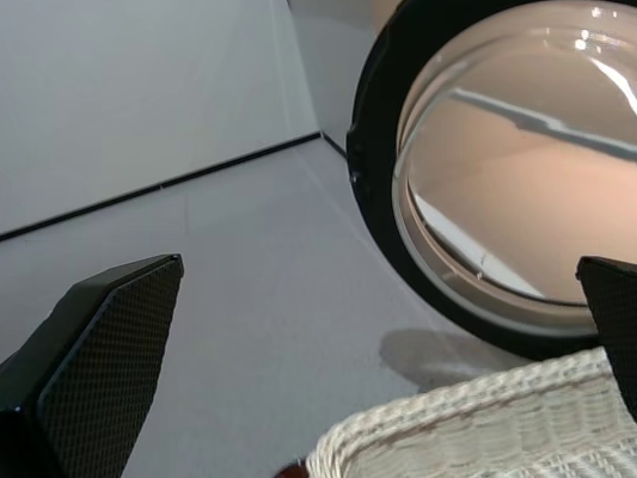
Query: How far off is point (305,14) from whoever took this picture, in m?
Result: 1.46
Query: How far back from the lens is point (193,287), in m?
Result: 1.19
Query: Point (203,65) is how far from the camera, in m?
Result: 1.65
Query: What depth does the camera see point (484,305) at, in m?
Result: 0.45
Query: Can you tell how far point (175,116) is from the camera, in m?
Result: 1.71
